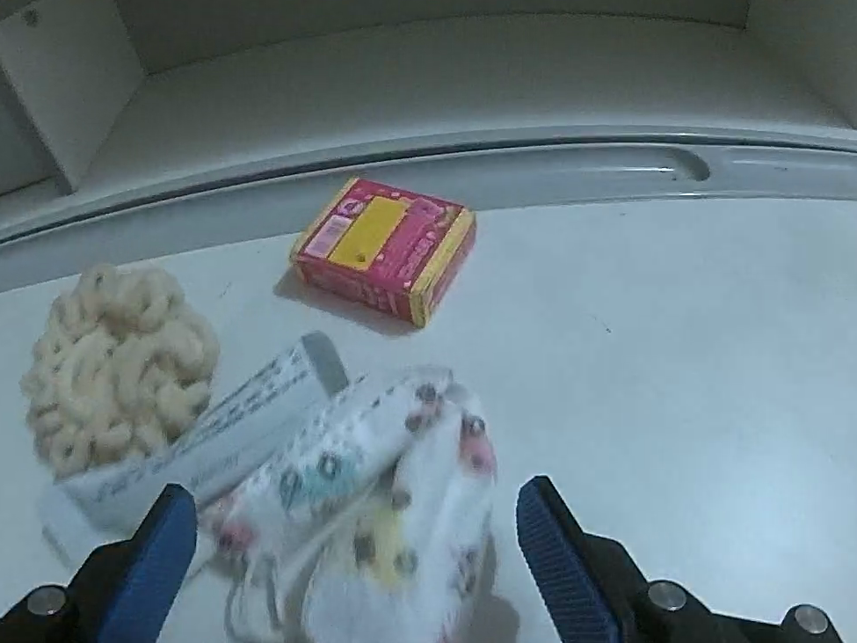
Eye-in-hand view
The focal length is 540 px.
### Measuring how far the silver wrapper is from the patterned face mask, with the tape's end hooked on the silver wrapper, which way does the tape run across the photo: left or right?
Right.

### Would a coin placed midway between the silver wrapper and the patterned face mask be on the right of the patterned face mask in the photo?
No.

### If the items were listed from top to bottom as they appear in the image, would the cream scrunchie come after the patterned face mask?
No.

